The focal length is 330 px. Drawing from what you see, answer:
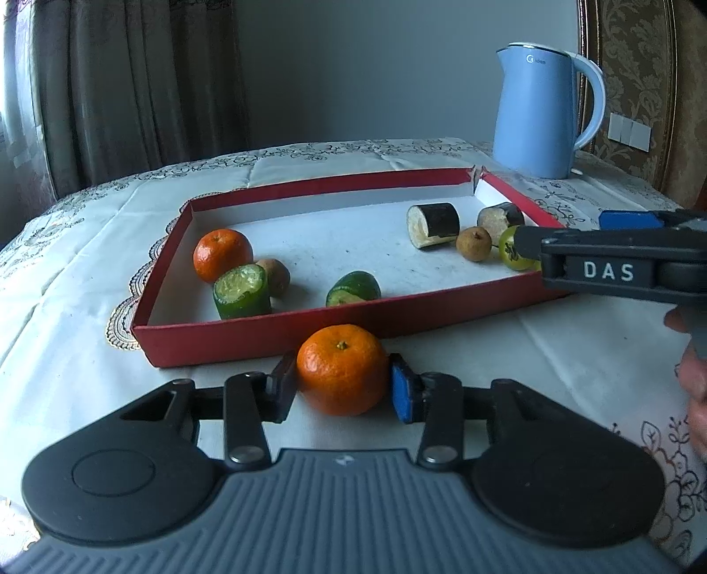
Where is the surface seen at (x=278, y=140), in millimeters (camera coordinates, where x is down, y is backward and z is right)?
(-567, -1225, -272)

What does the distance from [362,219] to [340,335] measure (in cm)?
18.9

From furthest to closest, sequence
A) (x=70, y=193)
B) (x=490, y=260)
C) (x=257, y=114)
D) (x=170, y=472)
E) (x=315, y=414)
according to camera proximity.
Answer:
(x=257, y=114)
(x=70, y=193)
(x=490, y=260)
(x=315, y=414)
(x=170, y=472)

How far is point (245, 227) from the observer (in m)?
0.307

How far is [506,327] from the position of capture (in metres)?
0.191

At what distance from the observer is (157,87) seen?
0.722 m

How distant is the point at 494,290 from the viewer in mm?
180

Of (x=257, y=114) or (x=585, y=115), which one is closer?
(x=585, y=115)

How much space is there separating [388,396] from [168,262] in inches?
7.19

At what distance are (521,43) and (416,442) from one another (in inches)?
22.95

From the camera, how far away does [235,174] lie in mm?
457

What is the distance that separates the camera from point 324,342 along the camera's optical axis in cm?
13.7

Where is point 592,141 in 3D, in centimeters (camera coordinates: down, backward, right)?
(-44.0, -75.0, 77.7)

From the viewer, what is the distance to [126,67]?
23.25 inches

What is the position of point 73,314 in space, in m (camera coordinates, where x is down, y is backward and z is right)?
(0.028, -0.207, -0.230)

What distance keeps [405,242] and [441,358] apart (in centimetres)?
12.7

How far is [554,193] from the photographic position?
397mm

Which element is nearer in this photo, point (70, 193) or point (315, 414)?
point (315, 414)

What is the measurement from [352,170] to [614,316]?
379 millimetres

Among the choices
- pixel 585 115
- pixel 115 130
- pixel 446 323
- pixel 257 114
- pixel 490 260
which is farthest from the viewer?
pixel 257 114

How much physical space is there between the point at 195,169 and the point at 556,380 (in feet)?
1.926

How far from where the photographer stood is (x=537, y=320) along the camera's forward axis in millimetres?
195
